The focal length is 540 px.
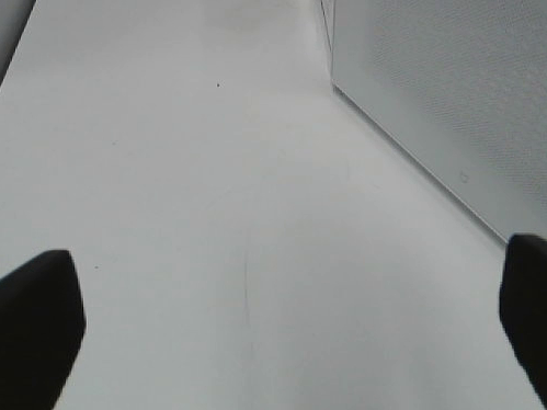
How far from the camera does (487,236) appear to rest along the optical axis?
42.5 cm

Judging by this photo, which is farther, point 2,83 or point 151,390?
point 2,83

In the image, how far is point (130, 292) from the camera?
40.7cm

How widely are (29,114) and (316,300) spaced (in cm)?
34.8

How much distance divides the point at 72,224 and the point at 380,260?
250mm

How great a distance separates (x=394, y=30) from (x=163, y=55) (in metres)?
0.28

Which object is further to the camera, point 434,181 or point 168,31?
point 168,31

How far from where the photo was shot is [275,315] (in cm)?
38.9

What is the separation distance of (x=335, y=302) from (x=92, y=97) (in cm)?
33.4

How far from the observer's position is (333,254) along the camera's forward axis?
0.42 metres

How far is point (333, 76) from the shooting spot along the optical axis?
0.54 meters

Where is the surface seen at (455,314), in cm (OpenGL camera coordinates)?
(12.9, -7.7, -38.4)

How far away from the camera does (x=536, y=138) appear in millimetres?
336

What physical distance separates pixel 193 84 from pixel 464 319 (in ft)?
1.14

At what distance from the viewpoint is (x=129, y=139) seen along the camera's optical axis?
51.3 centimetres

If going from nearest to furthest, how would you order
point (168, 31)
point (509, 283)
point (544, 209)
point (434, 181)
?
point (509, 283), point (544, 209), point (434, 181), point (168, 31)

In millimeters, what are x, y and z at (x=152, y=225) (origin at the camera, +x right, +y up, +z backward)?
(-98, -16, -446)

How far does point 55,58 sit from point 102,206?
0.23 meters

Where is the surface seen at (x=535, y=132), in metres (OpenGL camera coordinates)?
(0.165, 0.046, -0.335)

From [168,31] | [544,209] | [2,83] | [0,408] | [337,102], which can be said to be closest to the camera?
[0,408]

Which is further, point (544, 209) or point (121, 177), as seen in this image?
point (121, 177)

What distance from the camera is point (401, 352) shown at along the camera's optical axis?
368mm

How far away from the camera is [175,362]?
371 mm
